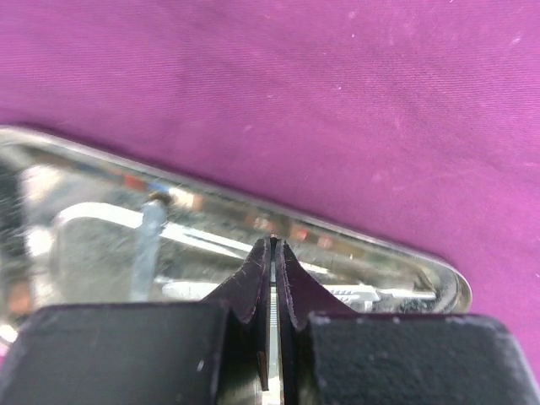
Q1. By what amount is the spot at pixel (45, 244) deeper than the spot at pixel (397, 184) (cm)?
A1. 2.6

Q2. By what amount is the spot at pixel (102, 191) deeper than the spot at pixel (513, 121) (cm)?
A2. 2.3

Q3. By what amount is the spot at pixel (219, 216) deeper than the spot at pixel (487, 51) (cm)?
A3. 4.1

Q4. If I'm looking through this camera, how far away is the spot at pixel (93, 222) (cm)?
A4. 15.5

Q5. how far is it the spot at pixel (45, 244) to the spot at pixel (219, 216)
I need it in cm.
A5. 9.3

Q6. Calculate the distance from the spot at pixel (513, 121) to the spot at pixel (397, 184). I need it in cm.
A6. 4.6

